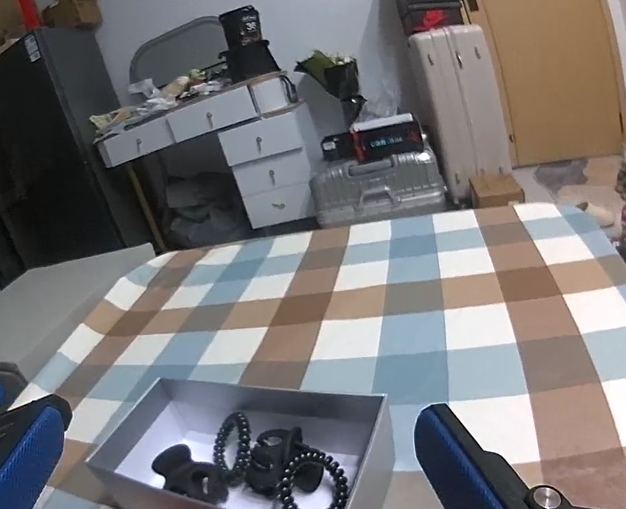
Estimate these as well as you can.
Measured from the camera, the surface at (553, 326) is 0.336 metres away.
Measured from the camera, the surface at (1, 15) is 1.735 metres away.
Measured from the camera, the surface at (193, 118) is 1.679 metres away.
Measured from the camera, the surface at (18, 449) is 0.069 metres away.
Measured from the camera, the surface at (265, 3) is 1.845 metres away.
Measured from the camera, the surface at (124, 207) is 2.020 metres away.
